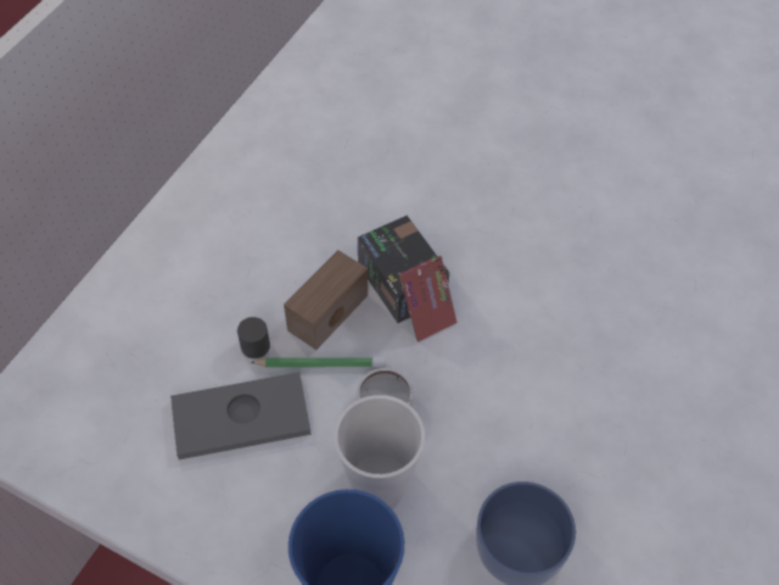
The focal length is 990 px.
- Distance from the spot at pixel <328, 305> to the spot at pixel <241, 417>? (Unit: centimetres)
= 13.3
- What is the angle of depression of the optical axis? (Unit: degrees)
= 56
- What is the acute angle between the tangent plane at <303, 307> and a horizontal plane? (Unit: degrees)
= 1
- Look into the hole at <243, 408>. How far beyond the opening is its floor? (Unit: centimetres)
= 0.7
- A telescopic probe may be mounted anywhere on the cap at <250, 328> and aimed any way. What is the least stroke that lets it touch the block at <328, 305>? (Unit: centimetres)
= 2.0
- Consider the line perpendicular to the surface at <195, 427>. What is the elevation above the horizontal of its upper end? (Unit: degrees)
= 90
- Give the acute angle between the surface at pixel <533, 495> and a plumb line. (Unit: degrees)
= 3
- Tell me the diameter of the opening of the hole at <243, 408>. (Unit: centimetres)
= 3.1
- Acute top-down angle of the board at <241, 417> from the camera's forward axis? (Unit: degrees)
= 77
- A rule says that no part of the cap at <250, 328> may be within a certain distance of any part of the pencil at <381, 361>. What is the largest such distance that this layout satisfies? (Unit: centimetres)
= 0.4
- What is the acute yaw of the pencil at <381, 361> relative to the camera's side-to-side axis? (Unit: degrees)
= 0
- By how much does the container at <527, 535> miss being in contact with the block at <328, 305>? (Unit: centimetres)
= 22.9
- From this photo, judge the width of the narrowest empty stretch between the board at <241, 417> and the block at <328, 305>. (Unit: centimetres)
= 3.3
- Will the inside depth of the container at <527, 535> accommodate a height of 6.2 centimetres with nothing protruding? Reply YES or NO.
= NO
